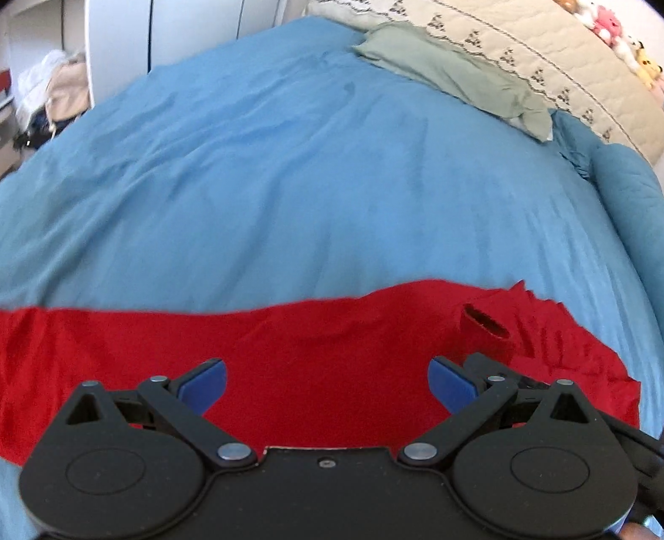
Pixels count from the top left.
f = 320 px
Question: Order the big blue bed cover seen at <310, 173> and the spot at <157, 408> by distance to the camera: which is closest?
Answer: the spot at <157, 408>

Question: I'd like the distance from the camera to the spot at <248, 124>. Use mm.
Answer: 371 mm

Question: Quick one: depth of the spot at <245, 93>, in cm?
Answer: 41.5 cm

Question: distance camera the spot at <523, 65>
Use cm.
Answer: 88.5 cm

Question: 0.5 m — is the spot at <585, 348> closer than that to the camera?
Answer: yes

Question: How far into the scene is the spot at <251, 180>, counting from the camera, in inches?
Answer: 12.3 in

